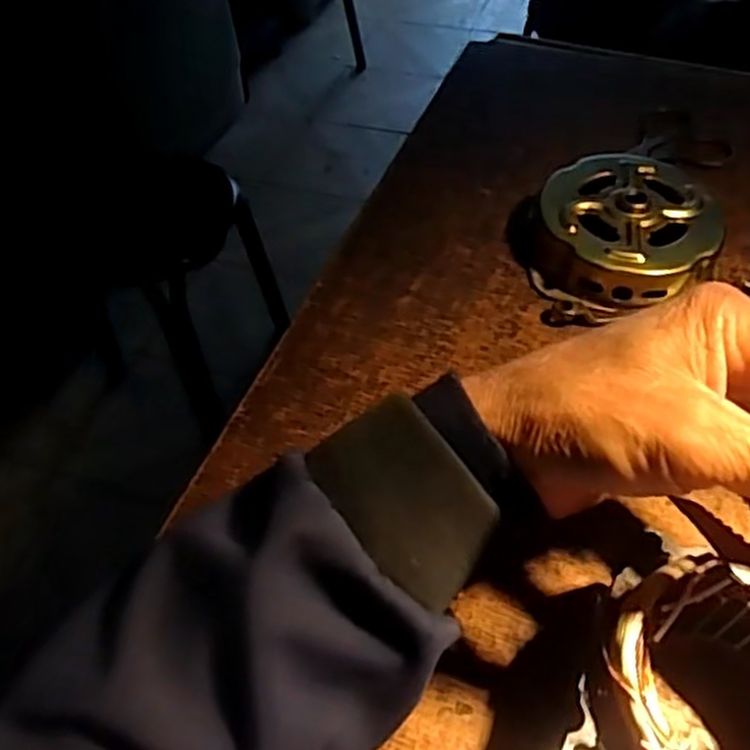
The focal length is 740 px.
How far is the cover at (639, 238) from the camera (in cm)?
46.1
